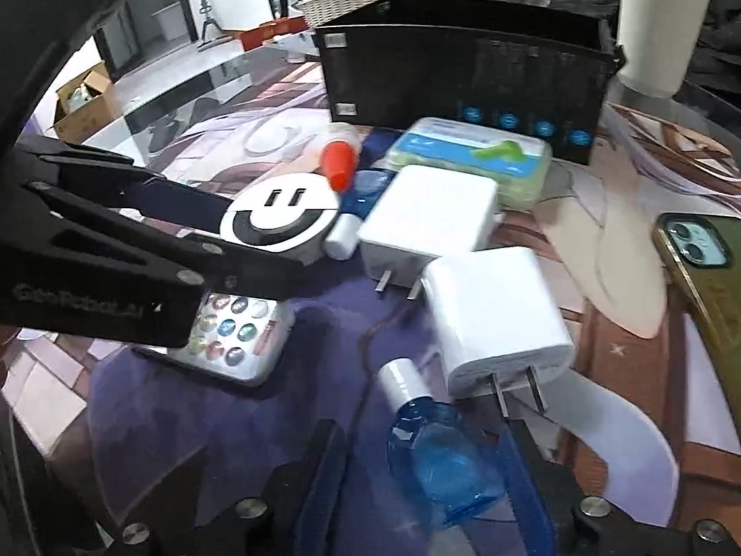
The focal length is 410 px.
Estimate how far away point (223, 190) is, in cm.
21.5
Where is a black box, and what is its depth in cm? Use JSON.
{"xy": [403, 59], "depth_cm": 19.2}
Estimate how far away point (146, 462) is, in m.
0.125
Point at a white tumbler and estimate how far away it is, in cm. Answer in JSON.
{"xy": [656, 44], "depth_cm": 24.5}
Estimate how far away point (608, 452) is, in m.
0.123
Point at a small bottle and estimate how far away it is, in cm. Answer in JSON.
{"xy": [440, 459], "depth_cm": 11.1}
